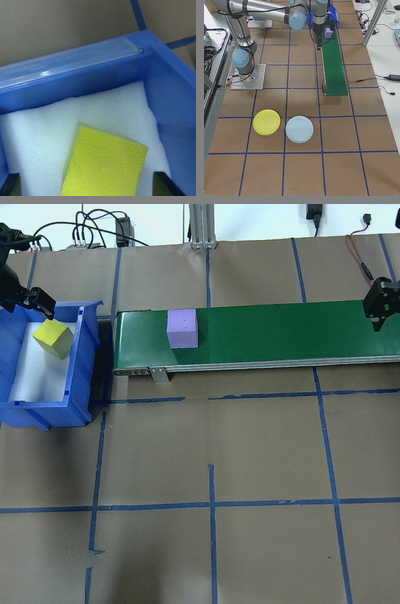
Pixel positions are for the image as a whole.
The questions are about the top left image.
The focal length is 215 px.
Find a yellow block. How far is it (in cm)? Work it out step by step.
Location: (104, 172)
Endpoints: (70, 161), (138, 180)
Span in the image = sqrt((138 - 70)^2 + (180 - 161)^2) = 71 px
Real span: about 6.0 cm
Distance = focal length * real span / span in the image = 215 * 6.0 / 71 = 18.2 cm
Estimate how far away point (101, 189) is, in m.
0.181
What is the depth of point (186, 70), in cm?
17.7
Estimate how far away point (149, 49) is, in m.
0.210
